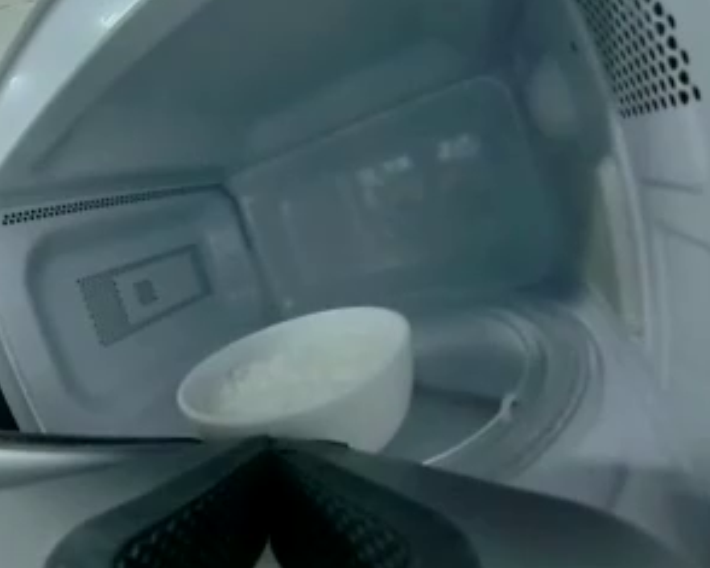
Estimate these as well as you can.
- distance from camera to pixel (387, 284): 0.353m.
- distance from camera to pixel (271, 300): 0.385m.
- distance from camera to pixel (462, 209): 0.309m.
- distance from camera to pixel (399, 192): 0.320m.
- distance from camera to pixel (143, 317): 0.261m.
